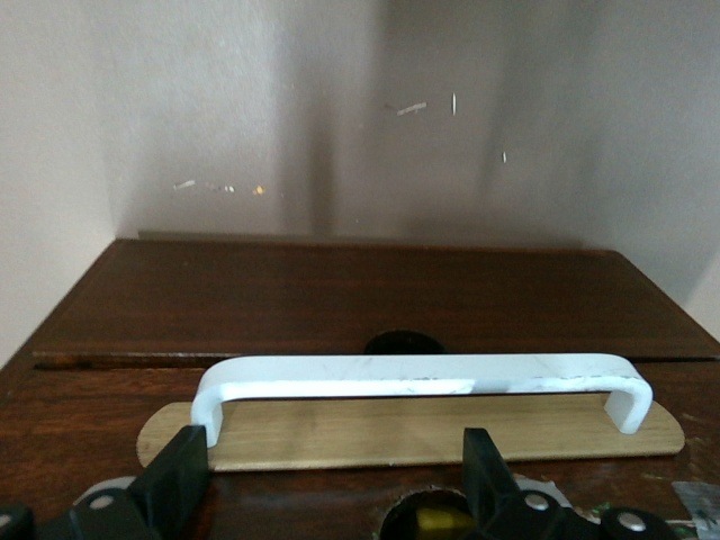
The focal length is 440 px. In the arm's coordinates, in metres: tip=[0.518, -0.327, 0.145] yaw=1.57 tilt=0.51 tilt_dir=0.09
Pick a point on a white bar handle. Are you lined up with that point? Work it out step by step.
White bar handle: pixel (416, 375)
Spot straight below the gripper: (336, 439)
Error right in the image: about 0.029 m
Error up in the image: about 0.034 m
Image right, in the arm's axes = (cos(yaw), sin(yaw)) = (cos(1.57), sin(1.57)) = (0.001, 1.000)
Image up, in the arm's axes = (-sin(yaw), cos(yaw)) = (-1.000, 0.001)
Move = error right * image right + error up * image up = 0.029 * (0.001, 1.000) + 0.034 * (-1.000, 0.001) = (-0.034, 0.029) m
Target = tip + move = (0.518, -0.327) + (-0.034, 0.029) = (0.484, -0.298) m
Distance to move = sqrt((-0.034)^2 + 0.029^2) = 0.045 m
Lined up (within 0.02 m)? 0.045 >= 0.02, so no
